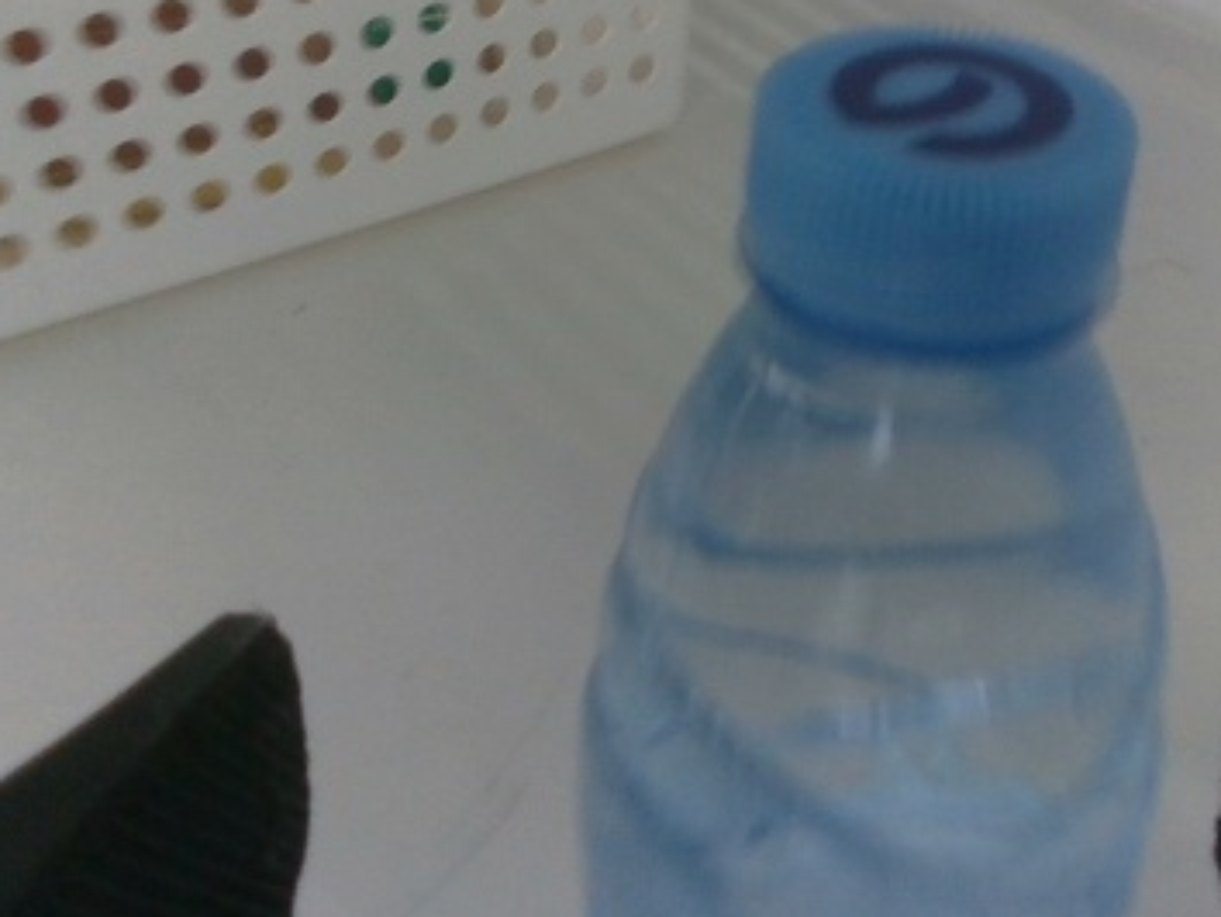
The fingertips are 123 mm off the table.
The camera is 215 mm above the table.
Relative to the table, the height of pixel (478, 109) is 26 mm.
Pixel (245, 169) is 30 mm above the table.
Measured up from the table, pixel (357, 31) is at 59 mm.
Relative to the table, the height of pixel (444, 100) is 32 mm.
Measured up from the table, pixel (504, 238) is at 0 mm.
